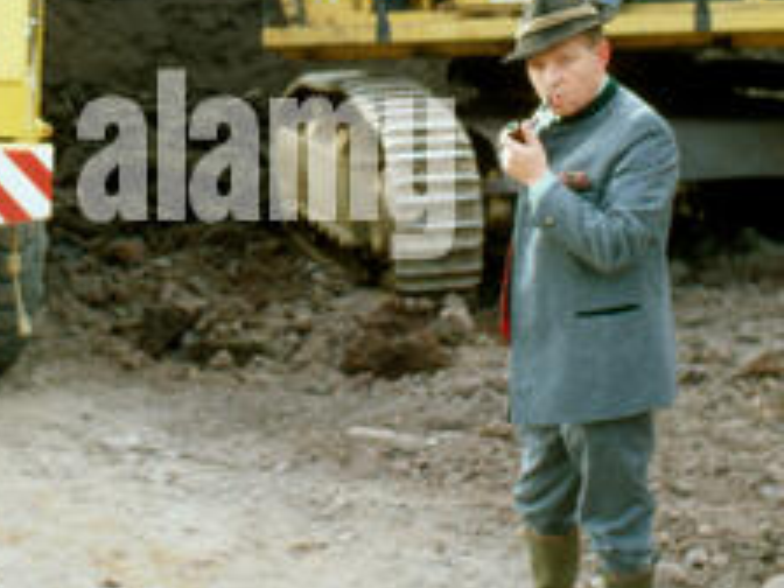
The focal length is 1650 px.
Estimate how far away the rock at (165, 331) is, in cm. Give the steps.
Edges: (137, 328), (194, 328)
Physical size ≈ 30.0 cm
Size in pixels = 194 - 137 = 57 px
Distance from the camera = focal length × physical size / size in pixels = 1650 × 30.0 / 57 = 868.4 cm
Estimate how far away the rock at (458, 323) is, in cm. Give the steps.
Edges: (455, 295), (455, 345)
Physical size ≈ 26.2 cm
Size in pixels = 345 - 295 = 50 px
Distance from the camera = focal length × physical size / size in pixels = 1650 × 26.2 / 50 = 864.6 cm
